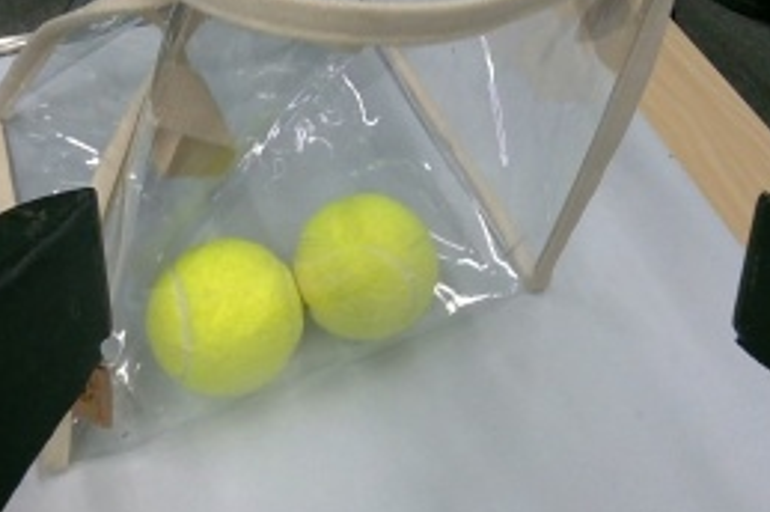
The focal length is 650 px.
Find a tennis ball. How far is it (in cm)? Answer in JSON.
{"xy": [224, 305], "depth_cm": 25.5}
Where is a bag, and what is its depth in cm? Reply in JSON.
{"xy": [367, 19], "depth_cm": 14.3}
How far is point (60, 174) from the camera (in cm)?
35.4
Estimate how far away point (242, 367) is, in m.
0.26
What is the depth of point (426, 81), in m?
0.40
